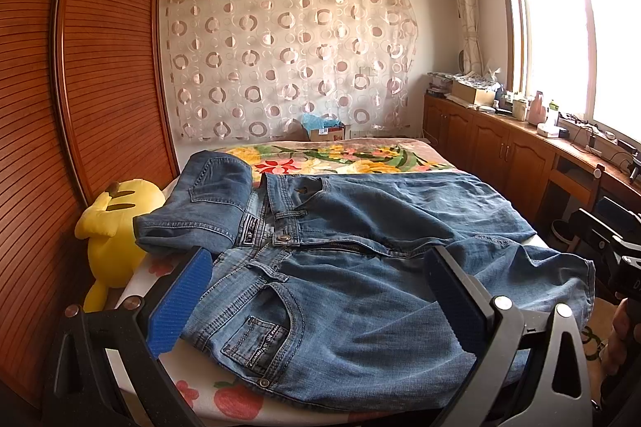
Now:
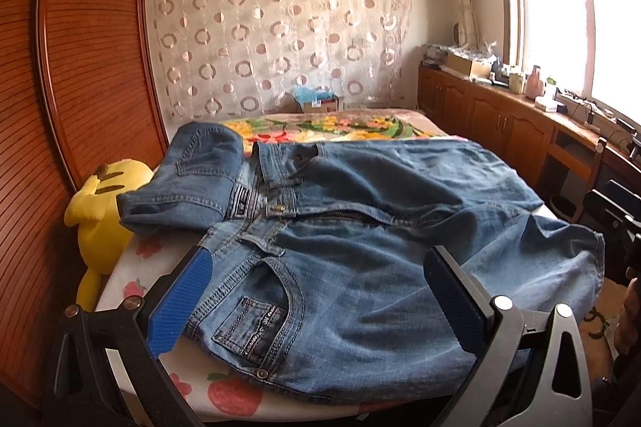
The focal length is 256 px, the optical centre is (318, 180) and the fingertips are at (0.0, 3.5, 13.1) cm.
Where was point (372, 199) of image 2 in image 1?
[370, 232]
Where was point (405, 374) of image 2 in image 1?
[389, 387]
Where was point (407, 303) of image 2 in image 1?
[395, 327]
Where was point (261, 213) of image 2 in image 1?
[267, 242]
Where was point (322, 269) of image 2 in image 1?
[322, 295]
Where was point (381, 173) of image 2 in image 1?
[379, 207]
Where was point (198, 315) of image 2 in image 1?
[209, 330]
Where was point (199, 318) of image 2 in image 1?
[210, 333]
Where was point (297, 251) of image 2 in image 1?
[300, 278]
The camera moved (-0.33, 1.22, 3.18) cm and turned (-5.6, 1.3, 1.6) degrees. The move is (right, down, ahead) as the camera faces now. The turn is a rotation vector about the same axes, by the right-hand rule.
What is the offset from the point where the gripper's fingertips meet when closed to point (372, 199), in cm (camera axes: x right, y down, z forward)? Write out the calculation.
In image 1: (370, 232)
Lens distortion: small
With the camera's turn undone = (370, 232) rotated by (5.6, -1.3, -1.6) degrees = (364, 205)
Parallax in x = 364 - 372 = -8 px, too small to triangulate
Depth ≈ 34.0 cm
Right of the camera ≈ 7.4 cm
Down from the camera ≈ 2.6 cm
Offset = (right, down, depth) - fingertips = (7.4, 2.6, 34.0) - (0.0, 3.5, 13.1) = (7.4, -0.9, 20.9) cm
Would closing now pinch that exact spot? no
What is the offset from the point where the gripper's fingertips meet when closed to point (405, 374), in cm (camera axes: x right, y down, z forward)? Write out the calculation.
In image 1: (389, 387)
Lens distortion: too large to triangulate
Depth ≈ 14.1 cm
Right of the camera ≈ 6.5 cm
Down from the camera ≈ 14.5 cm
Offset = (right, down, depth) - fingertips = (6.5, 14.5, 14.1) - (0.0, 3.5, 13.1) = (6.5, 11.0, 1.0) cm
Would closing now pinch that exact spot? no
